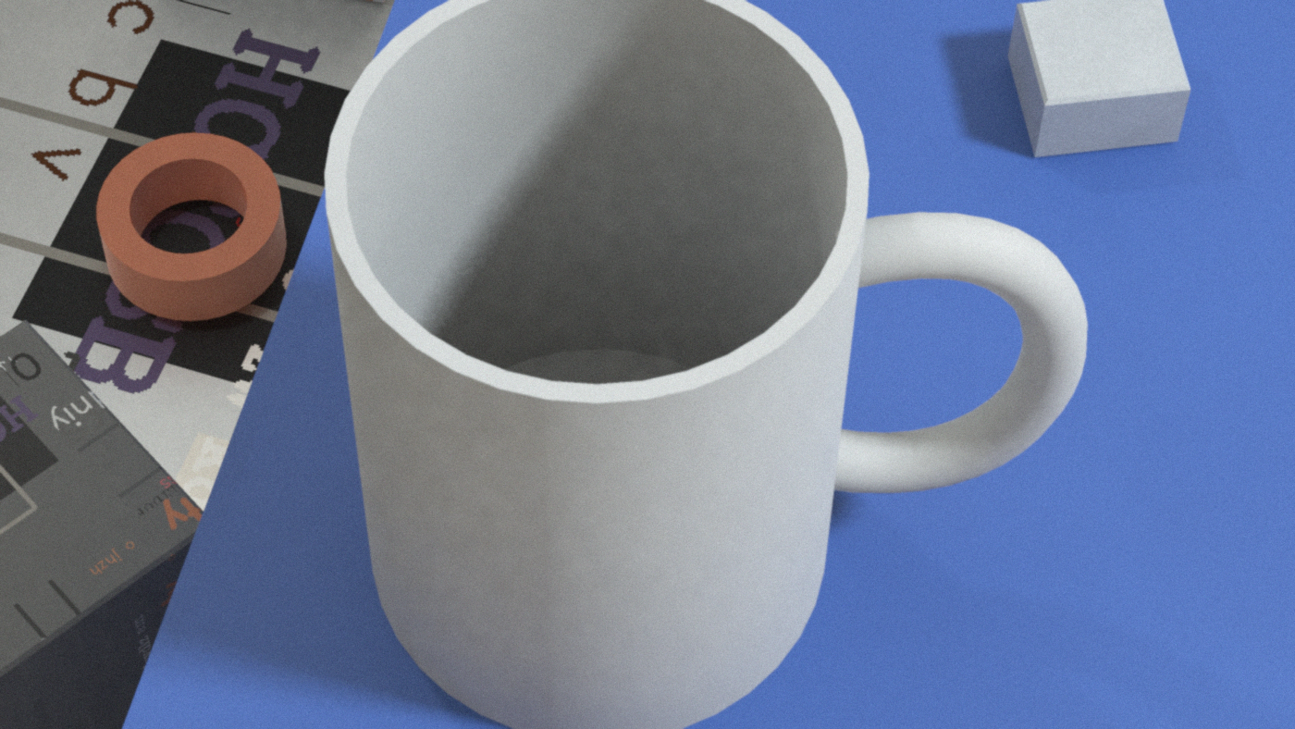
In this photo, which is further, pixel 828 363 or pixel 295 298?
pixel 295 298

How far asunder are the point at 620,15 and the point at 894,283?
108mm

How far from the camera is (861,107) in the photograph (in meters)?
0.575

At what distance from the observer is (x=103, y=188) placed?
0.846 metres

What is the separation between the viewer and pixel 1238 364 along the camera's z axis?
1.787ft

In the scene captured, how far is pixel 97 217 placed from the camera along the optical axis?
2.757ft

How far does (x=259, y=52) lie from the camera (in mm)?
896

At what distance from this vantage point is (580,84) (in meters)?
0.478

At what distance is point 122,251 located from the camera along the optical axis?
0.834m

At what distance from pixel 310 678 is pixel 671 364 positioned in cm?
8.4

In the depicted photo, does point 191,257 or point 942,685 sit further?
point 191,257

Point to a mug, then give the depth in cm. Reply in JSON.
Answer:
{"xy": [621, 266], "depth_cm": 51.9}

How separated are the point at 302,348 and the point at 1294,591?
17.6cm

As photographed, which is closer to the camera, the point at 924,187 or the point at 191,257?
the point at 924,187

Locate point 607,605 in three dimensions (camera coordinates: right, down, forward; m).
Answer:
(-0.006, 0.036, 0.465)

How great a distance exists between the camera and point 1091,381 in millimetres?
542

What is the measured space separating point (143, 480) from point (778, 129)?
0.163 meters

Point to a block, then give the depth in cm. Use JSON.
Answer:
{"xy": [1097, 74], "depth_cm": 55.9}

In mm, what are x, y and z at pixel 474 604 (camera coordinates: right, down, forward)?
(-26, 37, 474)
